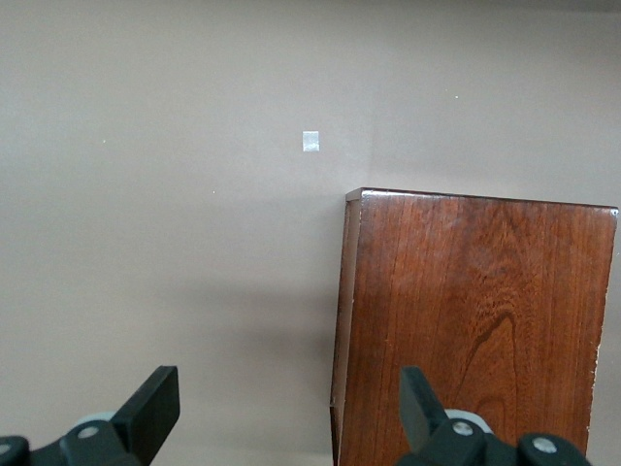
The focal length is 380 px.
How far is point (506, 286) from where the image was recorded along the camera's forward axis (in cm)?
37.5

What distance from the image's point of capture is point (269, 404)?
0.600 m

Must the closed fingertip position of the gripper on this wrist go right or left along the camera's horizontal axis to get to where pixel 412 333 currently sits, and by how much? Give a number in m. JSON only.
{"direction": "right", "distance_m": 0.110}

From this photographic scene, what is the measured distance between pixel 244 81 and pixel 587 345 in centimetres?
54.6

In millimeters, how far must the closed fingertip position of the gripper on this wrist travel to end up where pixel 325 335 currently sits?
437

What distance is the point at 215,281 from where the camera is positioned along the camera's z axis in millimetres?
585

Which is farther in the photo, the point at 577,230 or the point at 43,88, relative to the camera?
the point at 43,88

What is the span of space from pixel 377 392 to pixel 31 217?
571 mm

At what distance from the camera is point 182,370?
23.46 inches

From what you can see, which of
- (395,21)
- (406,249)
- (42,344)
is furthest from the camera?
(42,344)

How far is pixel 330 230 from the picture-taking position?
22.82 inches

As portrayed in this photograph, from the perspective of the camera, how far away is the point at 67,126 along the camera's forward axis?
56.6 cm

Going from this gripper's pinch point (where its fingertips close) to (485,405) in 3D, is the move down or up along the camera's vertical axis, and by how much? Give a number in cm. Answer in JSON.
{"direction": "down", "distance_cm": 11.1}

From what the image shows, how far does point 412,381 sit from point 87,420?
4.46 inches

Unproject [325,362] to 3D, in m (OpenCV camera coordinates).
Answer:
(0.019, 0.198, 0.594)

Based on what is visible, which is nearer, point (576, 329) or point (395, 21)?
point (576, 329)

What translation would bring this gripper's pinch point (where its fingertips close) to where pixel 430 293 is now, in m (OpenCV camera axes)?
(0.127, -0.006, 0.210)

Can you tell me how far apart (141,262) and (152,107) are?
0.780 feet

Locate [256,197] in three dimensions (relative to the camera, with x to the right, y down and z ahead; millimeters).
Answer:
(-87, -61, 575)

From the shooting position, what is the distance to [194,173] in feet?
1.877

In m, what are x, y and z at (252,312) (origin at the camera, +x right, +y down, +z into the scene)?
(-0.095, 0.117, 0.589)

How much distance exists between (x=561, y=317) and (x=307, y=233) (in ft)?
1.121

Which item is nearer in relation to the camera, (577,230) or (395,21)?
(577,230)

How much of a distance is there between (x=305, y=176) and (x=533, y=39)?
398 millimetres

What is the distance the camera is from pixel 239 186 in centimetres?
57.4

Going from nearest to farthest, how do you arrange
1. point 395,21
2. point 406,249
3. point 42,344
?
point 406,249
point 395,21
point 42,344

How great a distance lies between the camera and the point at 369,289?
0.373 meters
